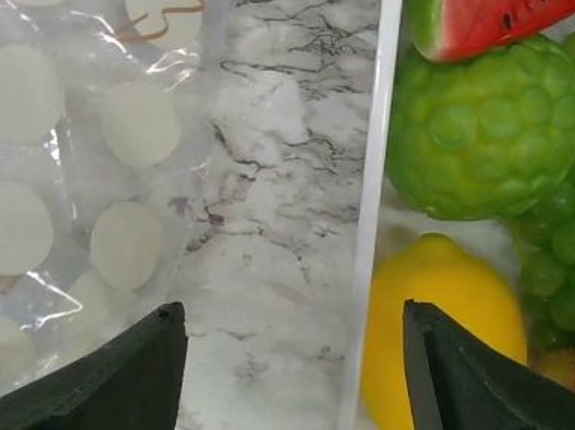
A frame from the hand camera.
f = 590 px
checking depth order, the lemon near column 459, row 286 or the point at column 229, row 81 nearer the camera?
Looks like the lemon near column 459, row 286.

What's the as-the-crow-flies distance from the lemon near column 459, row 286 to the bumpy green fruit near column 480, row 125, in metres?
Estimated: 0.059 metres.

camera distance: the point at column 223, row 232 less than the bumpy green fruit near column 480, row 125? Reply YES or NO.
NO

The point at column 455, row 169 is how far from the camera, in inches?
7.3 inches, roughly.

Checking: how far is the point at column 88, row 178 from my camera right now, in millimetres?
The camera is 195 millimetres from the point at column 88, row 178.

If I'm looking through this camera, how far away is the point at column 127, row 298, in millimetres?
202 millimetres or so.

